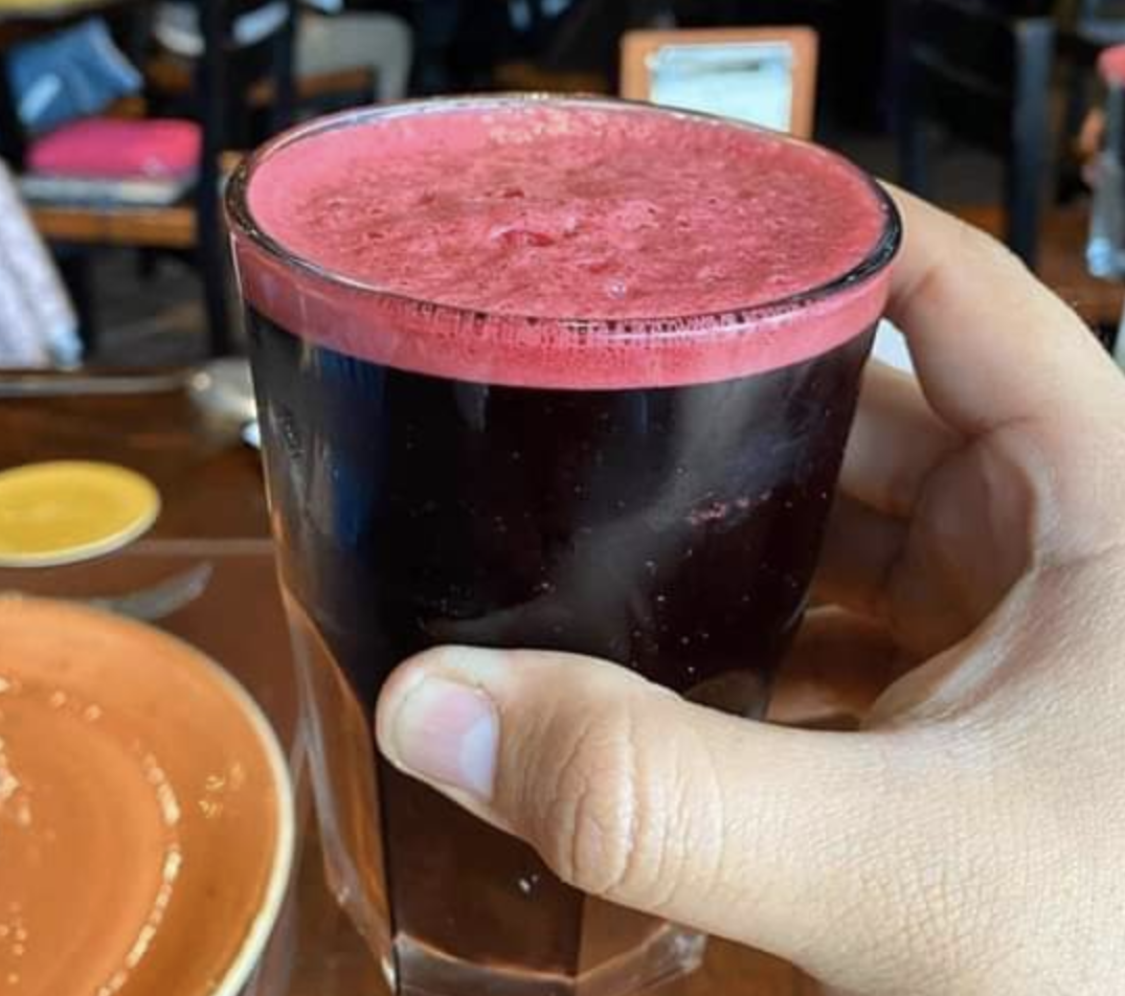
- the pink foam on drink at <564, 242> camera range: 12 inches
